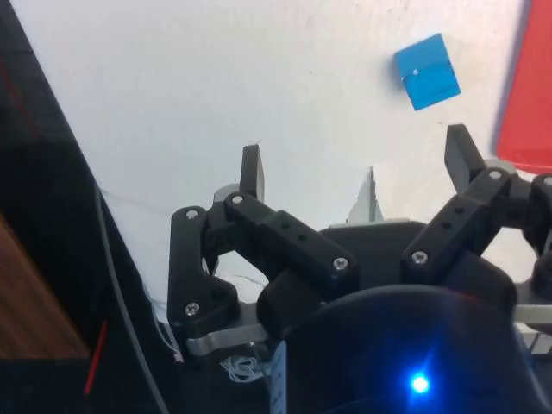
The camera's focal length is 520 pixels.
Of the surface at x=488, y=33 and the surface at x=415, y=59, the surface at x=488, y=33 is lower.
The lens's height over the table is 52.7 cm.
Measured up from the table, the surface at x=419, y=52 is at 2.3 cm.
